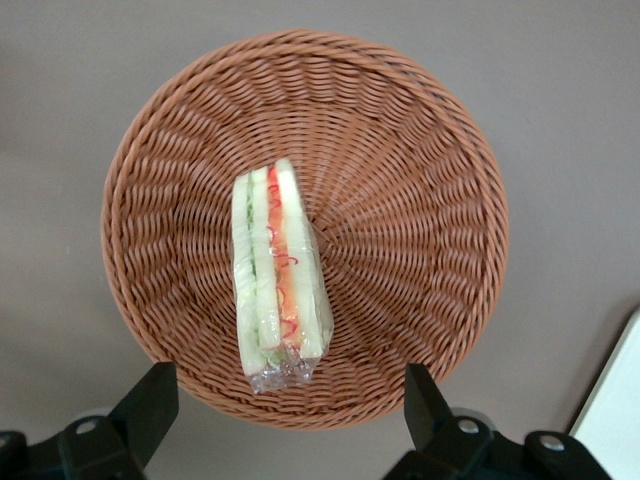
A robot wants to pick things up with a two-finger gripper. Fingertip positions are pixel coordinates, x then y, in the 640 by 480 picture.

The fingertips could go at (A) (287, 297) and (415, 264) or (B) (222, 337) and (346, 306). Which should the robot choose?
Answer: B

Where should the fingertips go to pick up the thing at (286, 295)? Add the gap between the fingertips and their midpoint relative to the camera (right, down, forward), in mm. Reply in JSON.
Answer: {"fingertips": [[217, 340], [350, 301]], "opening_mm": 87, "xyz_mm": [-25, 47, 239]}

